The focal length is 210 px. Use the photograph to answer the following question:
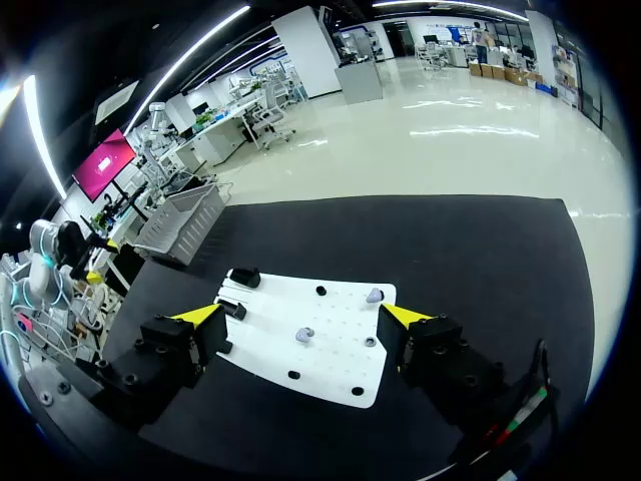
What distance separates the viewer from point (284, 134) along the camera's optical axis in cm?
309.5

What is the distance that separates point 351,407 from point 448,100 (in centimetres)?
377.1

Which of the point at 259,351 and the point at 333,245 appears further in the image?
the point at 333,245

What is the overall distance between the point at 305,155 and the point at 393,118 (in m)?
1.285

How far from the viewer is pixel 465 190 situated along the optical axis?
1.200 meters

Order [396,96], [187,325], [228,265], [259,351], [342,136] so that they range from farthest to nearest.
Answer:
[396,96] → [342,136] → [228,265] → [259,351] → [187,325]

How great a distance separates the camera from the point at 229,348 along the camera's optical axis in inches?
10.36

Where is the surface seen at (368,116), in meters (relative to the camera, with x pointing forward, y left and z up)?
(2.640, -0.859, 1.691)

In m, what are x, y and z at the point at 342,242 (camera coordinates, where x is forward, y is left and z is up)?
(0.342, -0.054, -0.013)

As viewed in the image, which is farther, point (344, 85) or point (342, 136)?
point (344, 85)

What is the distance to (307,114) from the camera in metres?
3.701

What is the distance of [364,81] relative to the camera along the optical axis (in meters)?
2.867

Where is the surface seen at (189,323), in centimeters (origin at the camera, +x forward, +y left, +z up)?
(7.5, 5.1, -3.8)

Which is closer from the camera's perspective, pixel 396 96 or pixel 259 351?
pixel 259 351

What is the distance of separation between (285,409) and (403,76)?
591.2cm

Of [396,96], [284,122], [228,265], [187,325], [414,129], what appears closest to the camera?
[187,325]

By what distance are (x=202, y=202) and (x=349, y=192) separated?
1336 mm

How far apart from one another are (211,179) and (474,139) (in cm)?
360.9

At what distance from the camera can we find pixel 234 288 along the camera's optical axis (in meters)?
0.352

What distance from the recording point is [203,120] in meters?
3.693

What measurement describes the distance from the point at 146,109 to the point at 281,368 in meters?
7.260

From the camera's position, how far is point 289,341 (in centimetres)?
25.5

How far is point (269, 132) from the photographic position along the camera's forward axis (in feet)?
10.829
